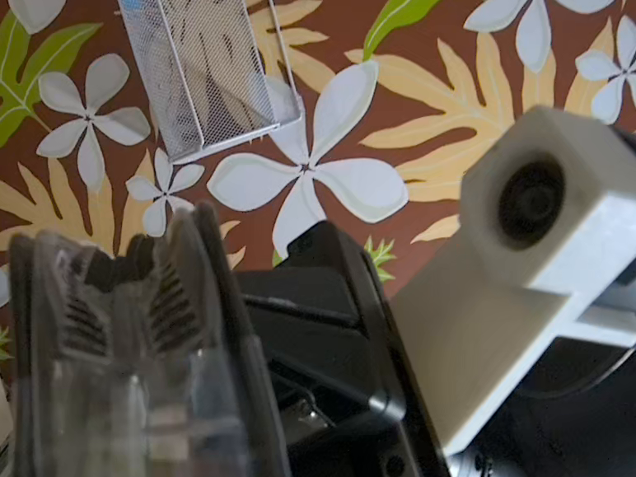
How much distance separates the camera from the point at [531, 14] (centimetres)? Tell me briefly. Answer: Roughly 69.2 cm from the viewpoint.
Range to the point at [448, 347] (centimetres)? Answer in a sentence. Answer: The depth is 17.7 cm.
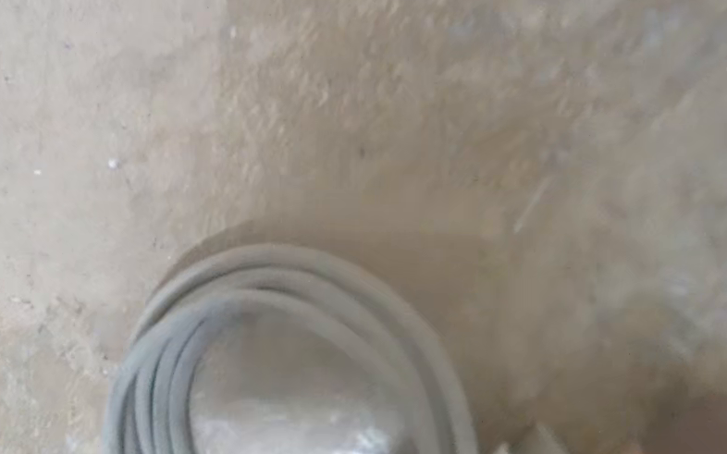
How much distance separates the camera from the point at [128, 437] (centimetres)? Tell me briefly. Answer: Roughly 12.5 cm from the viewpoint.
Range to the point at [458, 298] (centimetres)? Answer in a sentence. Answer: The depth is 10.9 cm.
